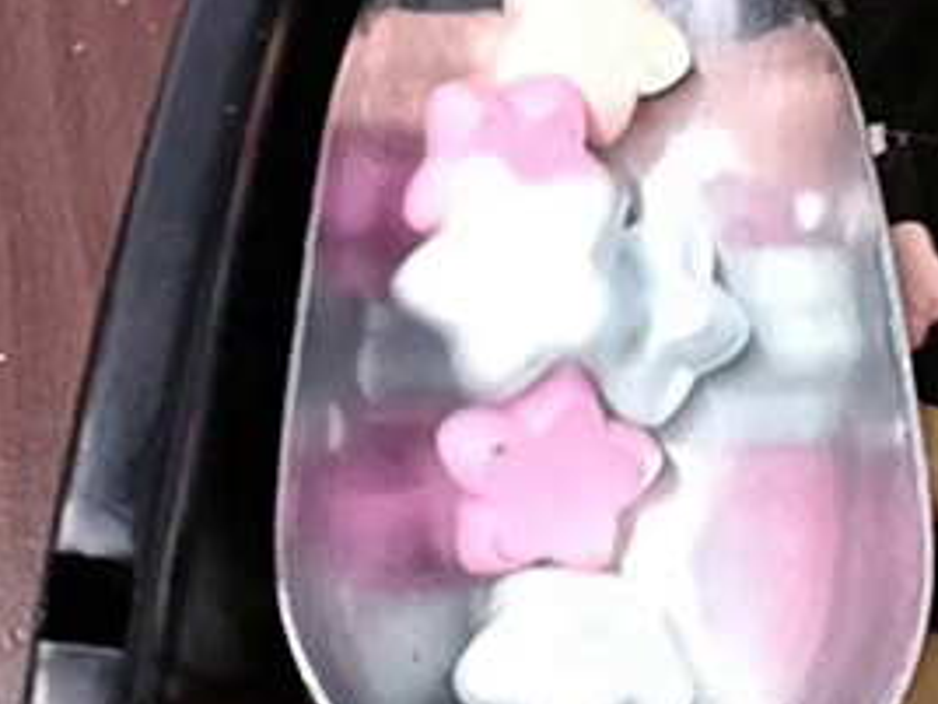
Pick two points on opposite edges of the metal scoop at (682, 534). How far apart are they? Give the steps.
Physical span ≈ 5.6 cm
Edge pixels: (278, 534), (925, 534)
Apparent span = 925 - 278 = 647 px
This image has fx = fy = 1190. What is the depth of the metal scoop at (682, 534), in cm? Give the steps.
Distance from the camera = focal length · physical span / apparent span = 1190 · 5.6 / 647 = 10.3 cm
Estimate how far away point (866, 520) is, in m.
0.10
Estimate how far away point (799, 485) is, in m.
0.11
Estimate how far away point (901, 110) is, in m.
0.20
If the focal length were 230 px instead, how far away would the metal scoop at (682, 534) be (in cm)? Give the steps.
Distance from the camera = focal length · physical span / apparent span = 230 · 5.6 / 647 = 2.0 cm
